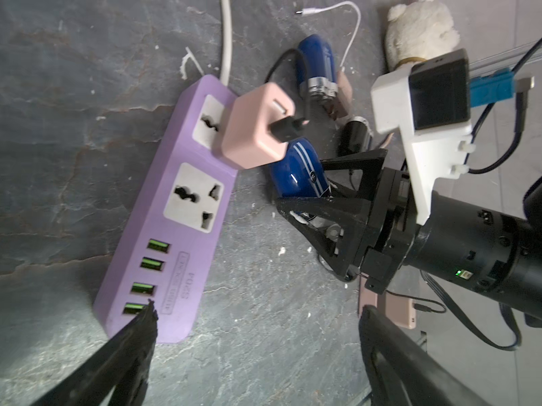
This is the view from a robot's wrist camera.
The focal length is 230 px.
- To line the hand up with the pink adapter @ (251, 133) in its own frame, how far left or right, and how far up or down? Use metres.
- The gripper should go 0.004 metres left and 0.059 metres up.
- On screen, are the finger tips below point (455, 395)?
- No.
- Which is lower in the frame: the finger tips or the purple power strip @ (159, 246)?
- The finger tips are lower in the frame.
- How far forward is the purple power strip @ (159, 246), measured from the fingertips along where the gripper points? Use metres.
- Close to 0.042 metres.
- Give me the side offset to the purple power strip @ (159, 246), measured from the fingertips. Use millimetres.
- 57 millimetres left.
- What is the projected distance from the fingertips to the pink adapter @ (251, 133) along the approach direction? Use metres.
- The pink adapter @ (251, 133): 0.065 metres.
